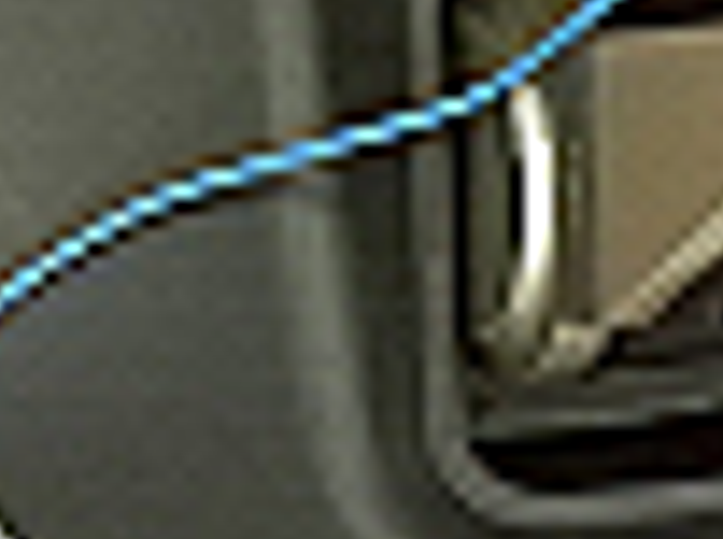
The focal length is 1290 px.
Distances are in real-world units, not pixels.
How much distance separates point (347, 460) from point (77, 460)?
0.253ft

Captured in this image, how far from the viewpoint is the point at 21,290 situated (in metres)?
0.373

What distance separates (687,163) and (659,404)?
20.4cm

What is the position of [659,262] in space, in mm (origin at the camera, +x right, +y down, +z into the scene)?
(70, -2, 298)

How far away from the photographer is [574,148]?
0.323 meters

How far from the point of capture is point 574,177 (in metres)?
0.324

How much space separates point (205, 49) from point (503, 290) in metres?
0.118

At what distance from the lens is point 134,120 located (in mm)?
390

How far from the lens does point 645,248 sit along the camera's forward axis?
30.1 centimetres

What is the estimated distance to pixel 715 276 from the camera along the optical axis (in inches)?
11.54

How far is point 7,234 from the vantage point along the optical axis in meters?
0.383

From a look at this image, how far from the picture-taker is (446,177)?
369 mm

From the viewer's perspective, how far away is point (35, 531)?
1.270 feet

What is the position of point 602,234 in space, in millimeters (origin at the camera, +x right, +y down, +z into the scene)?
(60, -9, 315)

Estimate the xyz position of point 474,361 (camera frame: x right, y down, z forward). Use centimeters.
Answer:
(3.5, 2.8, 39.0)
